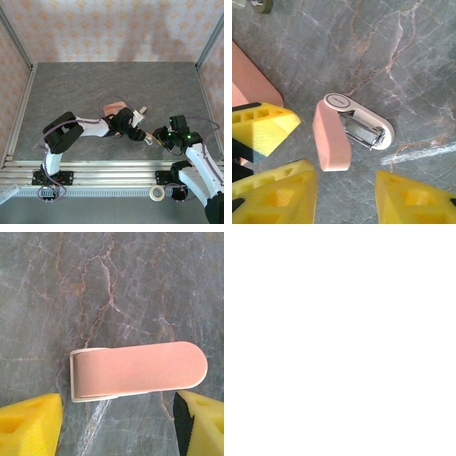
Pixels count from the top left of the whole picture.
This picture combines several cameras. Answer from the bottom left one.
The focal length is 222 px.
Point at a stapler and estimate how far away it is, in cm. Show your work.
Position in the image: (137, 370)
Endpoints: (70, 376), (207, 366)
Apparent span = sqrt((207 - 70)^2 + (376 - 366)^2) = 137 px
True span ≈ 7.2 cm
Distance = focal length * true span / apparent span = 222 * 7.2 / 137 = 11.7 cm
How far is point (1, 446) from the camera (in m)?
0.06
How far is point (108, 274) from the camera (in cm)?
17.0
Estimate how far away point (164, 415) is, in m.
0.16
